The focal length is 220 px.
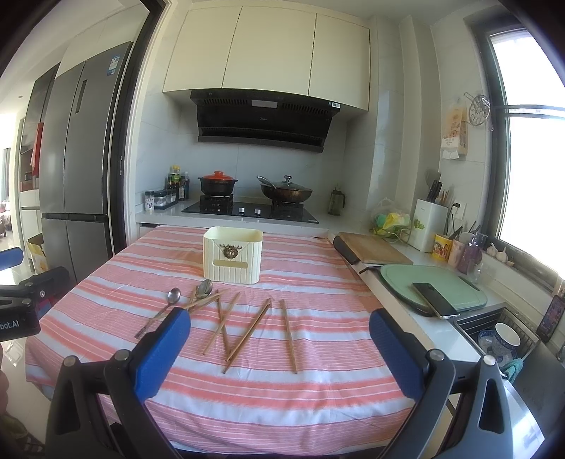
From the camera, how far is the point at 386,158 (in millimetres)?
1052

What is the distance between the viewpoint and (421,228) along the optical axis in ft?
2.953

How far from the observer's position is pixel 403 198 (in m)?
1.043

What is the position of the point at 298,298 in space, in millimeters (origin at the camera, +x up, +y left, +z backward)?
(-142, -53, -557)

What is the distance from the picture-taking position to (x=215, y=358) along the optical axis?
1.084 ft

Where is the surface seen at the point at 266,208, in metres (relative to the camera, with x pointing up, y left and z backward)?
(0.226, 0.076, -1.366)

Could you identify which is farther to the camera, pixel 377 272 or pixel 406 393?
pixel 377 272

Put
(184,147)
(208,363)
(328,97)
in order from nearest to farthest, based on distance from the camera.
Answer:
(208,363), (328,97), (184,147)

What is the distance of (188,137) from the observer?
1.374m

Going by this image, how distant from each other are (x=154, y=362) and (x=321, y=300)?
0.521 meters

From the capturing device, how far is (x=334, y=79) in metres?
0.983

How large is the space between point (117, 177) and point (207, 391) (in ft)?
3.471

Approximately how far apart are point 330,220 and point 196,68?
1266mm

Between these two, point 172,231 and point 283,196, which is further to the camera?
point 283,196

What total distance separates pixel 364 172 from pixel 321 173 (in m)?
0.435

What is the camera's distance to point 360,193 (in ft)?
3.951

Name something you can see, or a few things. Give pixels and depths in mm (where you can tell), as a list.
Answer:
- cream utensil holder [232, 255]: 563 mm
- green board [406, 278]: 559 mm
- cloth [317, 389]: 289 mm
- sink [533, 342]
- wooden board [374, 249]: 772 mm

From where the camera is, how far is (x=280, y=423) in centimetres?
22.8
